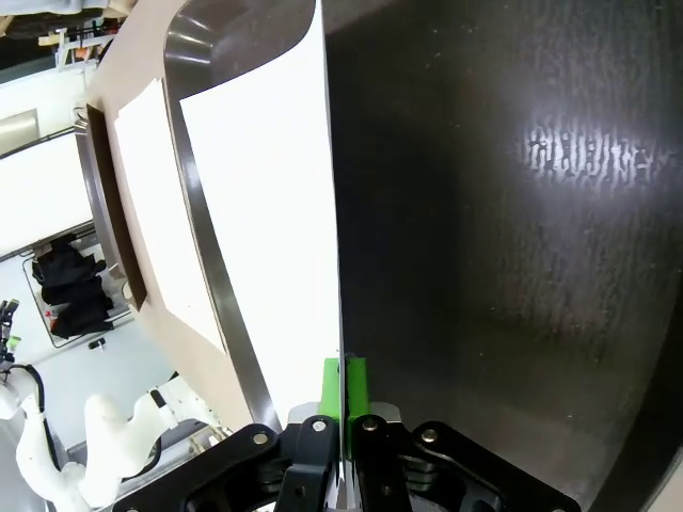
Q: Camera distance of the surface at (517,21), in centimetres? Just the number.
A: 8.8
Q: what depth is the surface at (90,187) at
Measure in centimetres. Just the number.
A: 73.2
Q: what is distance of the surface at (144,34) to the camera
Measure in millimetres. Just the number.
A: 295
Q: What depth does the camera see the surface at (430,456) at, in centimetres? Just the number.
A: 8.9
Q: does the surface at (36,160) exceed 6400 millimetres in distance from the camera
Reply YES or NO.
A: NO
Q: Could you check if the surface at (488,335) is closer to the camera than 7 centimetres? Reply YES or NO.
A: NO
